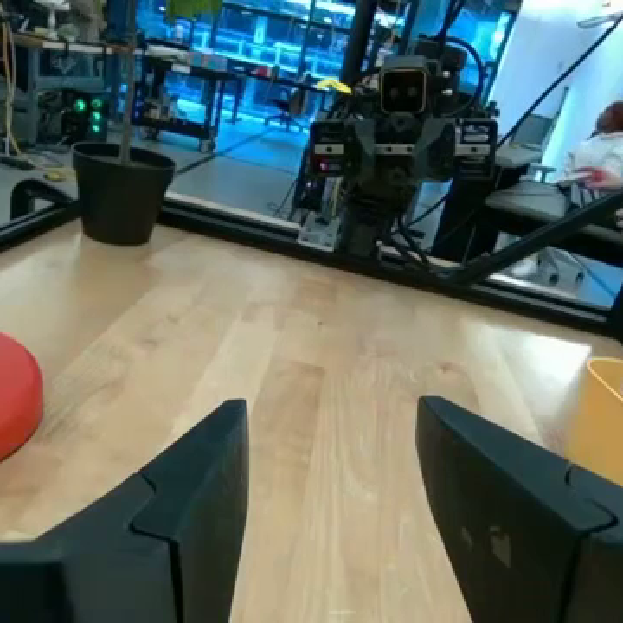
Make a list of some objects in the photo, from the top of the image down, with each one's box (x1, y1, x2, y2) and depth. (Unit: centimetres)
black workbench: [132, 54, 242, 152]; 457.3 cm
black workbench: [228, 59, 332, 123]; 437.0 cm
black plant pot: [73, 142, 175, 246]; 62.8 cm

